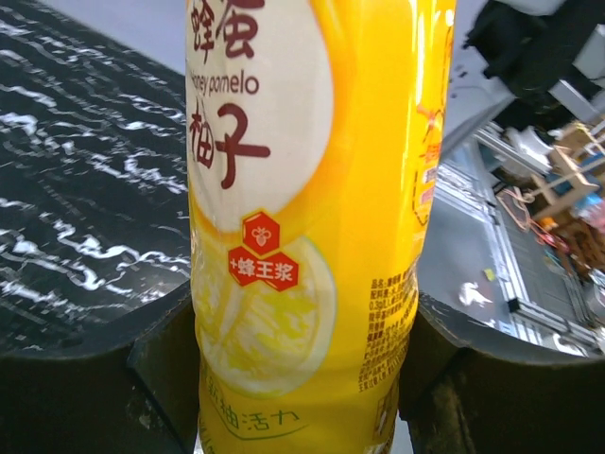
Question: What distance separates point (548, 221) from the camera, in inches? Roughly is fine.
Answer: 131 in

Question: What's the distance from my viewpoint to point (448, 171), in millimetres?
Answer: 995 mm

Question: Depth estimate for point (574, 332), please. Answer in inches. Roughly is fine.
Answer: 32 in

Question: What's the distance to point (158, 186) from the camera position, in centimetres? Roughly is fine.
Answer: 52 cm

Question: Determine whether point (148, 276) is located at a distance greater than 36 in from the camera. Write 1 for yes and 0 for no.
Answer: 0

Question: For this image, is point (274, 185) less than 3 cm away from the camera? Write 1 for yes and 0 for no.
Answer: 0

